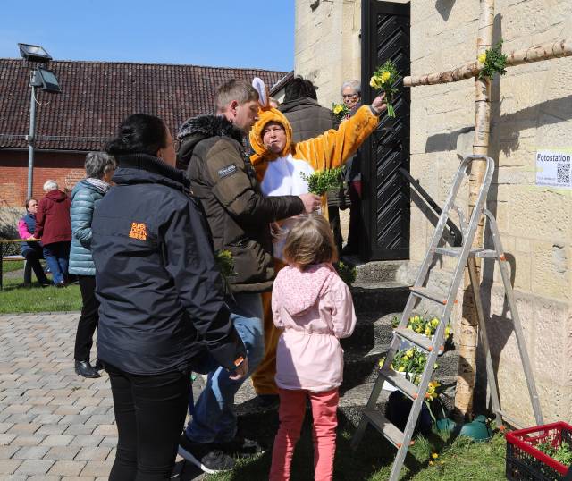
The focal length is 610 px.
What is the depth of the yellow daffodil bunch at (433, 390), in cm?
409.0
